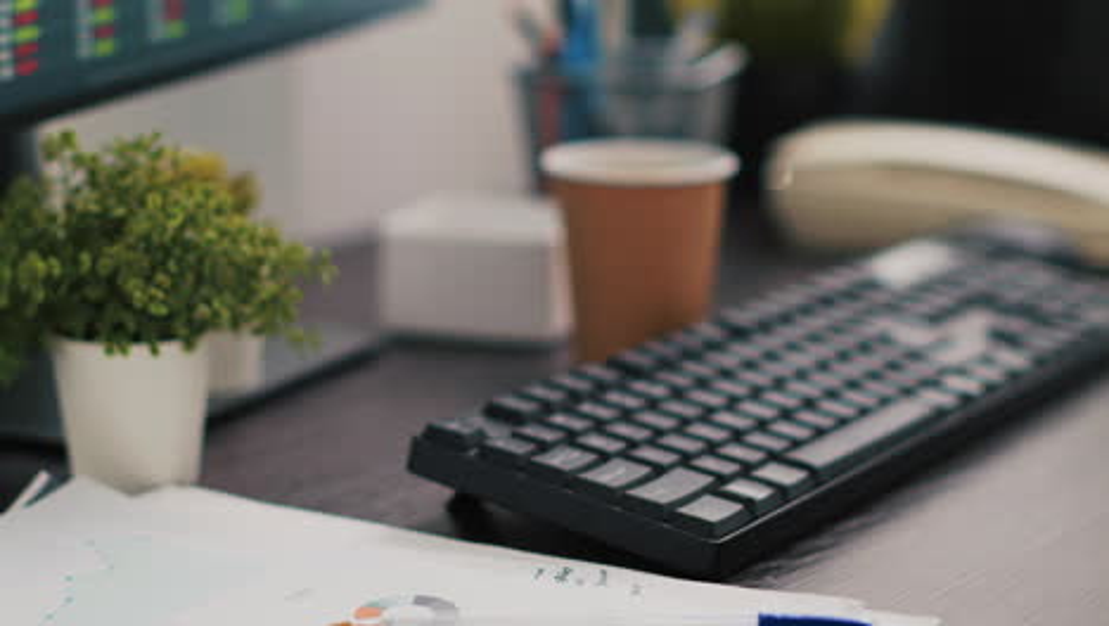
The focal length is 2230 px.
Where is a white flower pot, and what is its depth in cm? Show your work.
Pixel: (133, 413)
Edges: (53, 354), (200, 456)
Span in the image = √((200 - 53)² + (456 - 354)²) = 179 px
True span ≈ 6.9 cm
Distance = focal length · true span / span in the image = 2230 · 6.9 / 179 = 86.0 cm
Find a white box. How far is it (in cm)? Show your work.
Pixel: (475, 269)
Edges: (382, 259), (567, 278)
Span in the image = √((567 - 382)² + (278 - 259)²) = 186 px
True span ≈ 8.9 cm
Distance = focal length · true span / span in the image = 2230 · 8.9 / 186 = 106.7 cm
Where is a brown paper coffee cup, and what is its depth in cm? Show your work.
Pixel: (638, 235)
Edges: (626, 347), (648, 141)
Span in the image = √((648 - 626)² + (347 - 141)²) = 207 px
True span ≈ 9.5 cm
Distance = focal length · true span / span in the image = 2230 · 9.5 / 207 = 102.3 cm
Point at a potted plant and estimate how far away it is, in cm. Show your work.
Pixel: (242, 342)
Edges: (219, 155), (240, 392)
Span in the image = √((240 - 219)² + (392 - 155)²) = 238 px
True span ≈ 10.4 cm
Distance = focal length · true span / span in the image = 2230 · 10.4 / 238 = 97.4 cm
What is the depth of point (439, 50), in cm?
135.9
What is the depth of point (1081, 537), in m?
0.860
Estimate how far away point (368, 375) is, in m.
1.027
